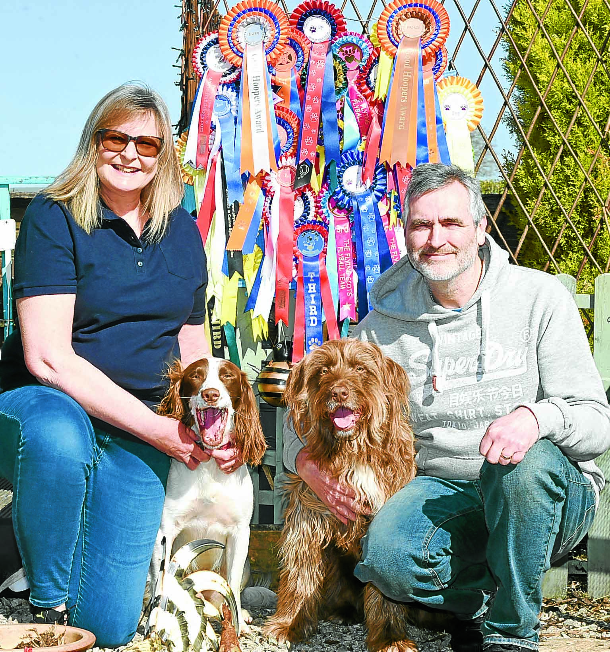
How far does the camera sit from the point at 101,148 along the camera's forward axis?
2.68m

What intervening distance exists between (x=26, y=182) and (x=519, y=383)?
3489 millimetres

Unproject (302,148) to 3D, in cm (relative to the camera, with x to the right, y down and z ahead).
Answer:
(-1, -83, 360)

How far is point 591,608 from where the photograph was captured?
3.16 metres

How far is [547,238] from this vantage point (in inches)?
210

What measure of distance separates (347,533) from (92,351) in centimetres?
108

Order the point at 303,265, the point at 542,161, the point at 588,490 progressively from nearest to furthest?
the point at 588,490 → the point at 303,265 → the point at 542,161

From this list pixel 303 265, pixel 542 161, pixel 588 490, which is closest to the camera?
pixel 588 490

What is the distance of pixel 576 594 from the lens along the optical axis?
3336 mm

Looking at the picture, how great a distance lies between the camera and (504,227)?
6062 mm

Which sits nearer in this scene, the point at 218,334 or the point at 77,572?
the point at 77,572

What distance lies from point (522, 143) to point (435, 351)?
7.09 feet

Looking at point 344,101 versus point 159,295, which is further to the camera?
point 344,101

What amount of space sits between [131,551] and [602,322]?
7.19ft

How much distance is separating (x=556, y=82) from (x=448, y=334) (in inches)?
130

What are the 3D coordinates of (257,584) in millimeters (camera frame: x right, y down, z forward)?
(-205, 1123, 3328)

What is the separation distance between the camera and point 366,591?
2.61 m

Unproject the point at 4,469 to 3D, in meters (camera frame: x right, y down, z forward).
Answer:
(-1.03, 0.49, 2.62)

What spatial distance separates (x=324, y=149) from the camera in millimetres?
3646

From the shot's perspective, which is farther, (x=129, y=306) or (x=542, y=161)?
(x=542, y=161)

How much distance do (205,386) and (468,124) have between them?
1.89 m

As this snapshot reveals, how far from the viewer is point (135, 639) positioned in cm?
272

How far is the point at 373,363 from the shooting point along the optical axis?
8.50 feet
